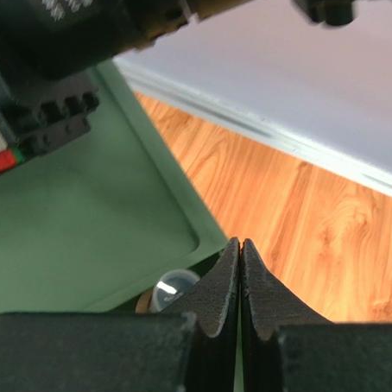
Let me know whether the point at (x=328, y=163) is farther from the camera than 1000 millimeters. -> No
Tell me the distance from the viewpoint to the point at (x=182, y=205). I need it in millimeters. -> 185
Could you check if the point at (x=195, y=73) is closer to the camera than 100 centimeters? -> Yes
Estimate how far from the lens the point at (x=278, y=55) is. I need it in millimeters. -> 474
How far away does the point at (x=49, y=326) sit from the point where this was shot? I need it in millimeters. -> 36
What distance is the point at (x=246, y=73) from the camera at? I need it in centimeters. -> 51.2
